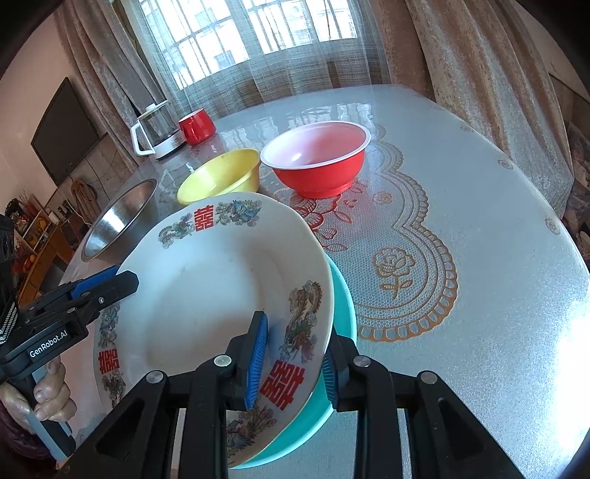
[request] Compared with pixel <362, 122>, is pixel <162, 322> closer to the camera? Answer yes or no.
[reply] yes
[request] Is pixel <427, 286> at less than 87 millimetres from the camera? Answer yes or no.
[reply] no
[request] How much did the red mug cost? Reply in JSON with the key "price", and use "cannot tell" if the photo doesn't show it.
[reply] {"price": "cannot tell"}
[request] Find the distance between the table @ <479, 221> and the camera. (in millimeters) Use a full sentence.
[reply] Relative to the camera, the table @ <479, 221> sits at a depth of 156 millimetres.
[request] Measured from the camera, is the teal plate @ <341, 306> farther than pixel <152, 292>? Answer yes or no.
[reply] no
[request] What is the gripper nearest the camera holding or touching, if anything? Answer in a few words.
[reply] A white plate with patterned edges
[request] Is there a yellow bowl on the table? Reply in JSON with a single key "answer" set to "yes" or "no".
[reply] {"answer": "yes"}
